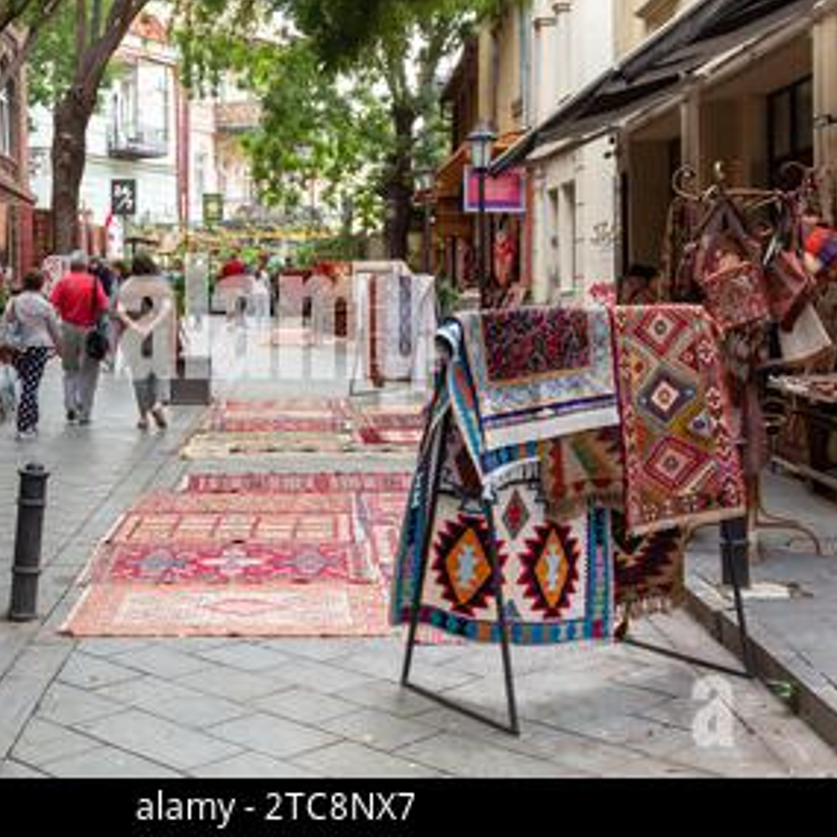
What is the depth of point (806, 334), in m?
7.13
